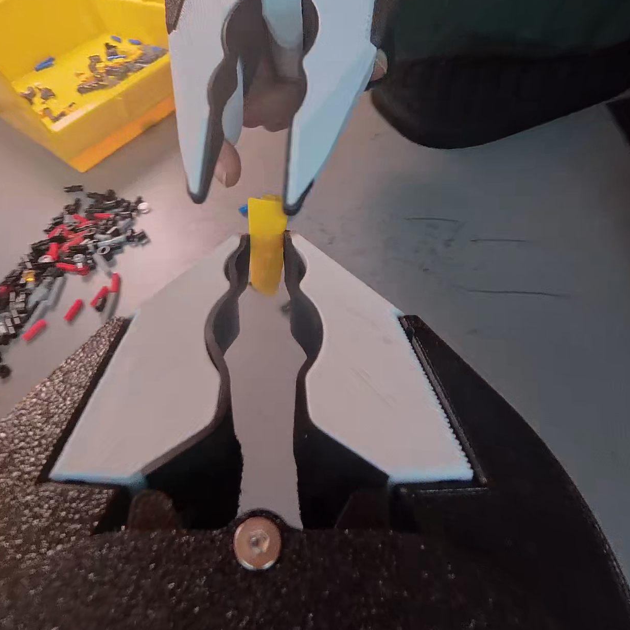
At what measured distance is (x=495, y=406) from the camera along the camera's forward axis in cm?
8.1

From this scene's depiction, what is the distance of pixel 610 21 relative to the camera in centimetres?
28.6

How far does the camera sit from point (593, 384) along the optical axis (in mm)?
207

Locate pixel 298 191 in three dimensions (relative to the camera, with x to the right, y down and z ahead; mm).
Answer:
(-7, -42, 134)

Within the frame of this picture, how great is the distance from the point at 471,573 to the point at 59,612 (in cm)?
4.7

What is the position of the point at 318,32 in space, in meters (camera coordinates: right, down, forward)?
(0.000, -0.100, 0.138)

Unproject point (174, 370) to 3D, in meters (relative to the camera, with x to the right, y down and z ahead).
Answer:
(-0.028, 0.010, 0.081)

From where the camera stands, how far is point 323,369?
85 mm

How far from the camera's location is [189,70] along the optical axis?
136 mm

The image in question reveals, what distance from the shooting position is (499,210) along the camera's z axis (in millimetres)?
268

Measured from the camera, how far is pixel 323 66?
0.135 m

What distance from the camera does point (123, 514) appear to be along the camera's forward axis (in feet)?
0.199

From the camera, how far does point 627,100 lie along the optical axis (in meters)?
0.311
